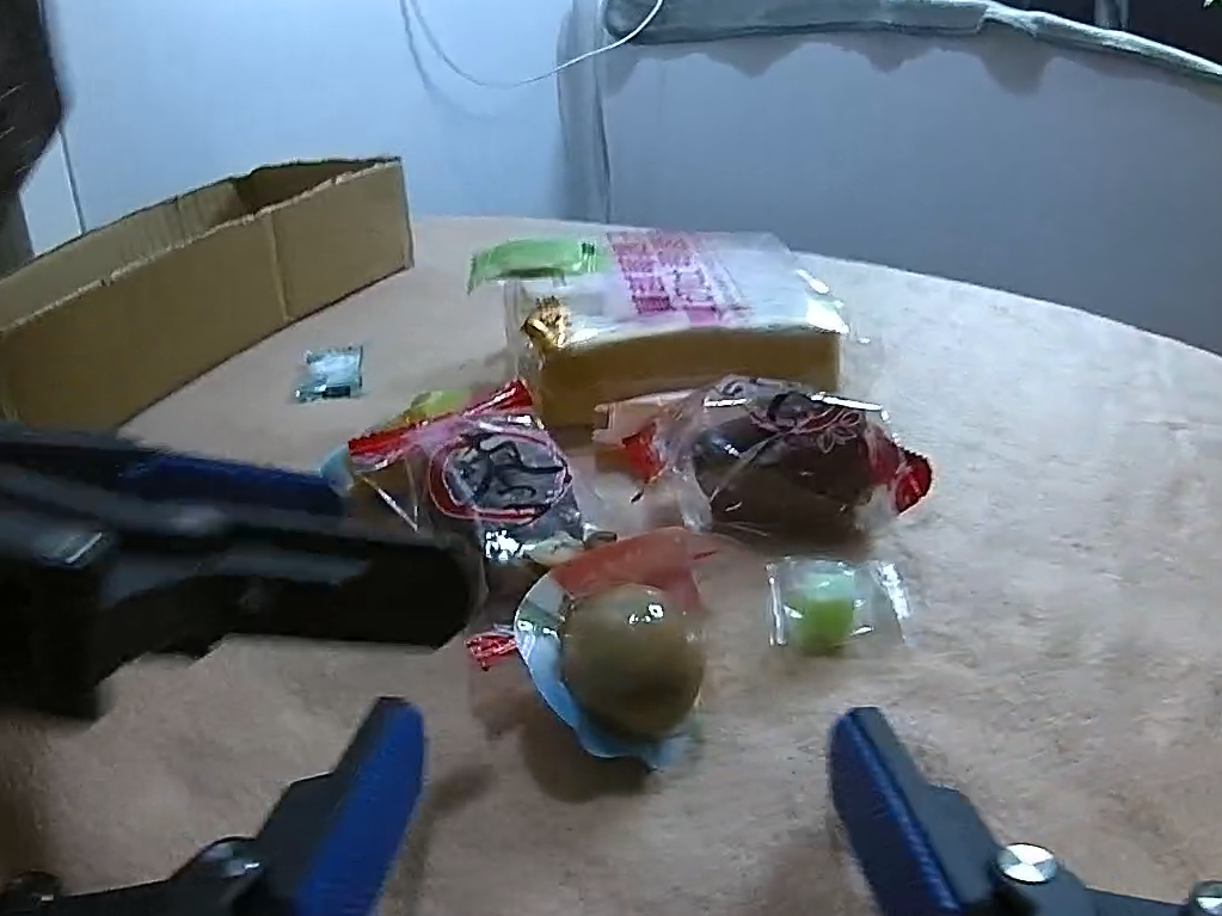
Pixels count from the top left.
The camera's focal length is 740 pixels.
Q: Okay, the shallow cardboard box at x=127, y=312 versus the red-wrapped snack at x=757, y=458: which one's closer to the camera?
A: The red-wrapped snack.
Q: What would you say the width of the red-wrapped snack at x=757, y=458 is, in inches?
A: 1.5 in.
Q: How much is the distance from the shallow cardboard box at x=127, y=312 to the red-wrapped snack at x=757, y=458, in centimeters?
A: 25.3 cm.
